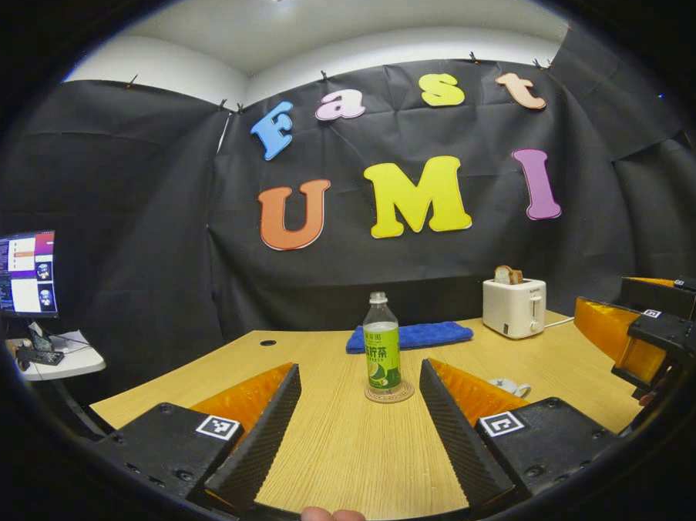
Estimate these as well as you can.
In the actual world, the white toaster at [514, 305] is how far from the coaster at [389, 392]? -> 13.9in
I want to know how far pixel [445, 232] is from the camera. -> 28.2in
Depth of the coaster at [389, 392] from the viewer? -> 13.7in
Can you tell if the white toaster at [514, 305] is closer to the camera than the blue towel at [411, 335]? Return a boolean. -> True
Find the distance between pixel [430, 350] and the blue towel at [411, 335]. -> 3.1in
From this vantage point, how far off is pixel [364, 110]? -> 32.5in
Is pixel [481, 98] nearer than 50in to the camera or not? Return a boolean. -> True
